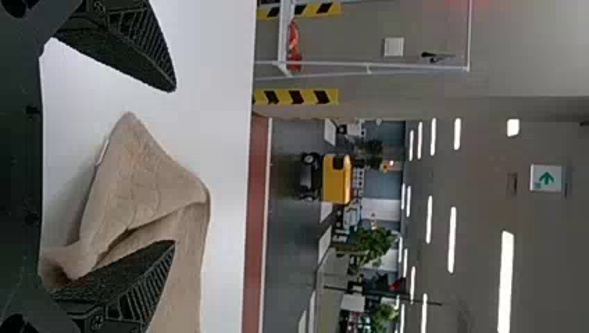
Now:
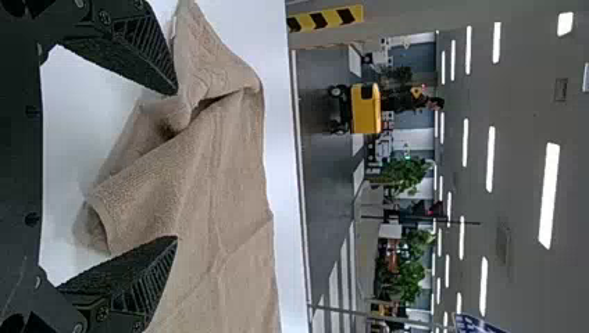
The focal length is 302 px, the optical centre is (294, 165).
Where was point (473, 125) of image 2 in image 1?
[436, 203]
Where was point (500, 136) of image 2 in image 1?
[461, 217]
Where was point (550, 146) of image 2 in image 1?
[505, 235]
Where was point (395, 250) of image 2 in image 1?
[356, 324]
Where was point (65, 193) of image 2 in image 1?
out of view
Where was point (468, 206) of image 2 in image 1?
[431, 285]
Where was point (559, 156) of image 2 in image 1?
[513, 246]
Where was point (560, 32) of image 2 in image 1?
[509, 133]
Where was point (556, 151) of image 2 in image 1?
[510, 241]
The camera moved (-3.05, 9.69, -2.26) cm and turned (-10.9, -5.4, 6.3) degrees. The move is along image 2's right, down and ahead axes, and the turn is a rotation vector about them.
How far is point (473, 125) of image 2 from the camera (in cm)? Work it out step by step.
In image 1: (436, 203)
Lens distortion: small
With the camera's turn undone = (436, 203) rotated by (10.9, 5.4, -6.3) degrees = (473, 128)
Shift in y = 128 - 125 = 3 px, too small to triangulate
Depth ≈ 731.6 cm
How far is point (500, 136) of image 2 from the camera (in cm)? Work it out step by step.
In image 1: (461, 217)
Lens distortion: small
With the camera's turn undone = (461, 217) rotated by (10.9, 5.4, -6.3) degrees = (500, 139)
Shift in y = 139 - 136 = 3 px, too small to triangulate
Depth ≈ 529.9 cm
